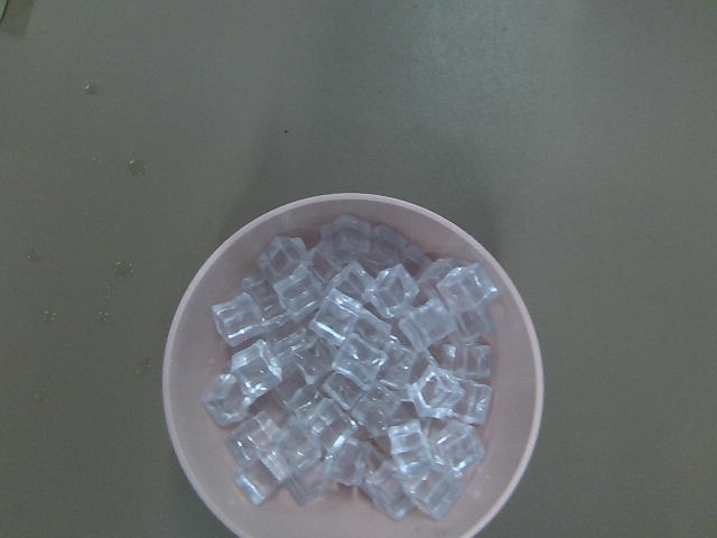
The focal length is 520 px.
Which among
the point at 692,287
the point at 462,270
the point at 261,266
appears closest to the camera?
the point at 462,270

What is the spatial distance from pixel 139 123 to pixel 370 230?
0.198 metres

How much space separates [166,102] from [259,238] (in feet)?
0.518

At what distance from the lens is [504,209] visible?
368 millimetres

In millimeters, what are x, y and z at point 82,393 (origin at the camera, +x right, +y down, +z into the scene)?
(-200, 91, 373)

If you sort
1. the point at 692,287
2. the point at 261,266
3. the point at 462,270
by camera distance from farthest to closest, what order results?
the point at 692,287 > the point at 261,266 > the point at 462,270

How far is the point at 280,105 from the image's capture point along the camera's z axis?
37.5cm

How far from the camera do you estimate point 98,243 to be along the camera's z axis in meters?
0.376

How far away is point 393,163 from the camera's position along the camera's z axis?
0.372m

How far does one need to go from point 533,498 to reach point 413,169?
0.246 m

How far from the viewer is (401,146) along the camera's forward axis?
0.372m

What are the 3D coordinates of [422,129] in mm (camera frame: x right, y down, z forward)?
(45, -99, 372)

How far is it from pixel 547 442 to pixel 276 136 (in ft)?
0.952

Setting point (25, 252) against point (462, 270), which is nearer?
point (462, 270)

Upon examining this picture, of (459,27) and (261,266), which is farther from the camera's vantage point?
(459,27)

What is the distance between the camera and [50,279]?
37.6 cm

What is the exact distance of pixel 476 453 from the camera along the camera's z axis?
0.995 feet

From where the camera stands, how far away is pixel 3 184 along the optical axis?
379 mm

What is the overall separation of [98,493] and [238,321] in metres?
0.184

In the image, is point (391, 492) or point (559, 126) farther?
point (559, 126)

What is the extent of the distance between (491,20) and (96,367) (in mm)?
378

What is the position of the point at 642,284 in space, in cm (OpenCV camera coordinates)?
(19.9, 1.2, 36.4)

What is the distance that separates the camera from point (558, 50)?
0.370 metres
